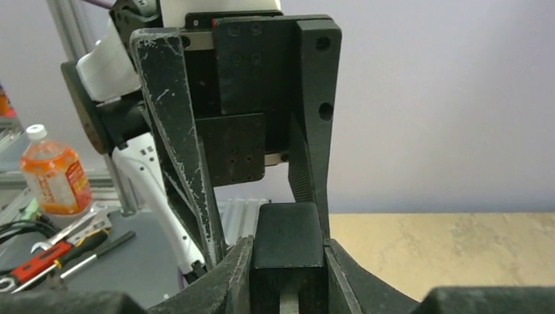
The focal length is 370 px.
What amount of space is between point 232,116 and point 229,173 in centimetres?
3.9

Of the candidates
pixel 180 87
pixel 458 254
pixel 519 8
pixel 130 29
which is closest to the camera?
pixel 180 87

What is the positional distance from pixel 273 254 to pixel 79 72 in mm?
435

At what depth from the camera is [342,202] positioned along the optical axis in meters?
0.820

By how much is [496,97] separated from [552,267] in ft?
1.066

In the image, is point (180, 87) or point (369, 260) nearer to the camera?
point (180, 87)

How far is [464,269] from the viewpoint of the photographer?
0.648 meters

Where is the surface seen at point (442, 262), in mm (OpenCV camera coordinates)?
(305, 194, 664)

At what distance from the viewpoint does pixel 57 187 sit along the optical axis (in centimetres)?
78.0

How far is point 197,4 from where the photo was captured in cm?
17.6

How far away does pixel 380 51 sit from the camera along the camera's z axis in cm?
63.9

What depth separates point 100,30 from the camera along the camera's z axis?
630 mm

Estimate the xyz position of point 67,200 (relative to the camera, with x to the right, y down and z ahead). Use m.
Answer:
(-0.443, 0.093, 0.801)

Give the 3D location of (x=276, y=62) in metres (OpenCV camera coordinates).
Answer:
(0.000, -0.048, 0.189)

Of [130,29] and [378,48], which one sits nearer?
[130,29]

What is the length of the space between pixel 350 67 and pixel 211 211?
21.37 inches

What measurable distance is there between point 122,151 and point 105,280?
1.026 feet

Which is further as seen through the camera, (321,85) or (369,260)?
(369,260)

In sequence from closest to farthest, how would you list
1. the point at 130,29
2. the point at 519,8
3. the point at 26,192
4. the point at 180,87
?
the point at 180,87, the point at 130,29, the point at 519,8, the point at 26,192

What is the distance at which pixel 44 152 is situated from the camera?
2.513 ft

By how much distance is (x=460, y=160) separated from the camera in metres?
0.740

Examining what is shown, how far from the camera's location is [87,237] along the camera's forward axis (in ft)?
2.436
